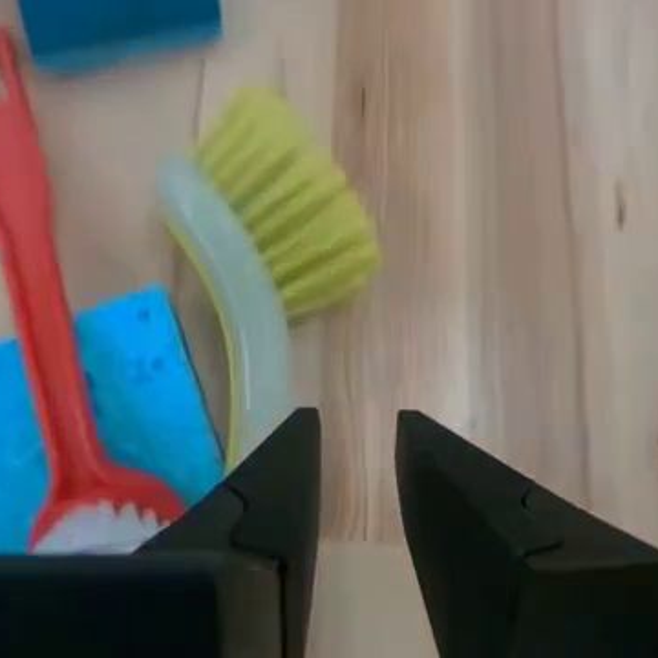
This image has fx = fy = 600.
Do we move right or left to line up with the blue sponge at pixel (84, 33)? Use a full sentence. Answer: To bring the tool in line with the blue sponge at pixel (84, 33), nudge it left.
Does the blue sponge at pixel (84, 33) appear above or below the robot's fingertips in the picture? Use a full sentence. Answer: The blue sponge at pixel (84, 33) appears above the robot's fingertips in the picture.
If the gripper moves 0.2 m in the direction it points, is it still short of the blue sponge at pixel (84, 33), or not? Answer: no
